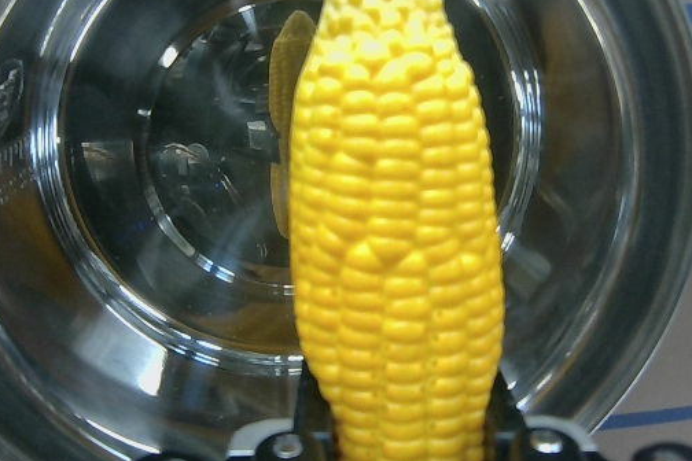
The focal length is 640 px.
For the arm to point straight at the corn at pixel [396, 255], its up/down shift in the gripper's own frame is 0.045 m up.
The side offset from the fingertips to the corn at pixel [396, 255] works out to 0.003 m left.
